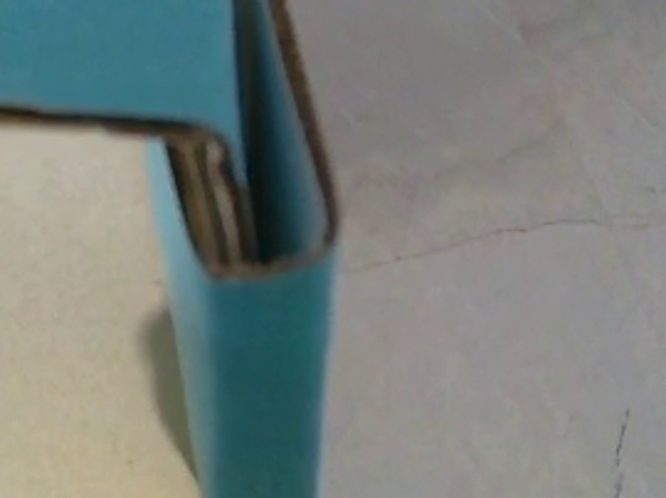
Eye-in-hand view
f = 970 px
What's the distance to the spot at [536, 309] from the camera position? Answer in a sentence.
The range from the camera to the spot at [536, 309] is 21.9 centimeters.
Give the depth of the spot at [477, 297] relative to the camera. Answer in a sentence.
From where the picture was taken, the spot at [477, 297] is about 21.3 centimeters away.
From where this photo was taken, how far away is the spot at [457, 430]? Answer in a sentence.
Along the camera's viewing axis, the spot at [457, 430] is 21.0 centimeters out.
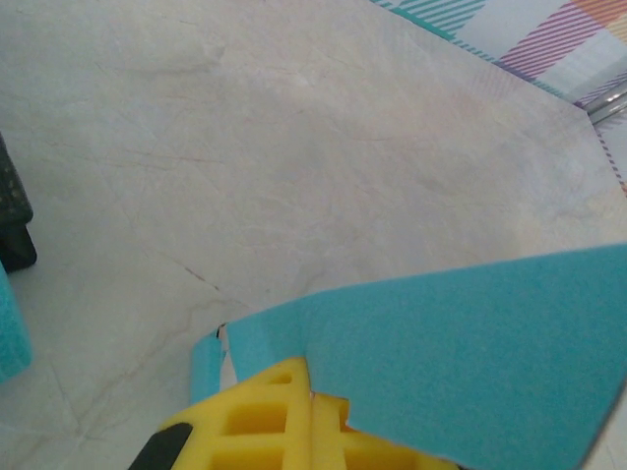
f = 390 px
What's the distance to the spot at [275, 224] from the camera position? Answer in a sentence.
The range from the camera to the spot at [275, 224] is 20.0 centimeters.
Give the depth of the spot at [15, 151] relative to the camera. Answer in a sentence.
From where the picture was taken, the spot at [15, 151] is about 14.6 centimeters away.
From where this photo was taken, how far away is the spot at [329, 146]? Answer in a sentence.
Along the camera's viewing axis, the spot at [329, 146] is 24.4 centimeters out.
